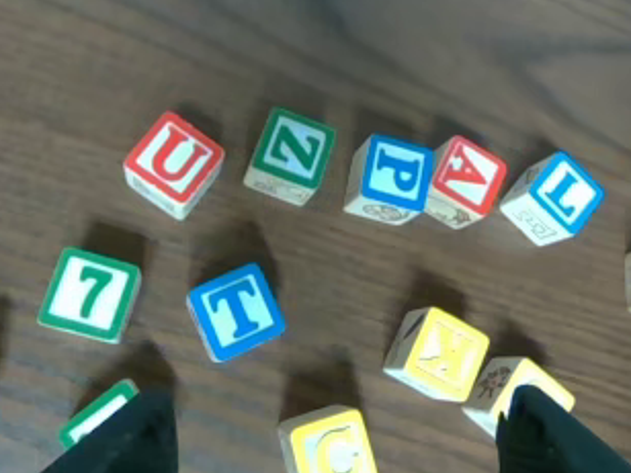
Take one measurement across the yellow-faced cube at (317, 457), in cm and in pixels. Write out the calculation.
Physical size ~ 3.3 cm
Edge pixels: (287, 466), (370, 443)
Size in the image = sqrt((370 - 287)**2 + (466 - 443)**2) = 86 px
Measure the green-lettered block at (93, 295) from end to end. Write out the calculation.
Physical size ~ 3.1 cm
Edge pixels: (51, 284), (132, 307)
Size in the image = sqrt((132 - 51)**2 + (307 - 284)**2) = 84 px
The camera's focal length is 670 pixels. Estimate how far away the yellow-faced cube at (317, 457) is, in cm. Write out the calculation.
Distance from the camera = focal length * physical size / size in the image = 670 * 3.3 / 86 = 25.7 cm
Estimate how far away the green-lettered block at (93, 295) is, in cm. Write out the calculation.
Distance from the camera = focal length * physical size / size in the image = 670 * 3.1 / 84 = 24.7 cm
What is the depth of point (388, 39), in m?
0.344
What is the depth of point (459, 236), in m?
0.326
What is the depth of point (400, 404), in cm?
29.8
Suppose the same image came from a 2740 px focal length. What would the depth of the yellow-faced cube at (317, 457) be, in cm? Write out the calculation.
Distance from the camera = focal length * physical size / size in the image = 2740 * 3.3 / 86 = 105.1 cm
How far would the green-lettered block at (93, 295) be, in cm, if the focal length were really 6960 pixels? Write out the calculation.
Distance from the camera = focal length * physical size / size in the image = 6960 * 3.1 / 84 = 256.9 cm
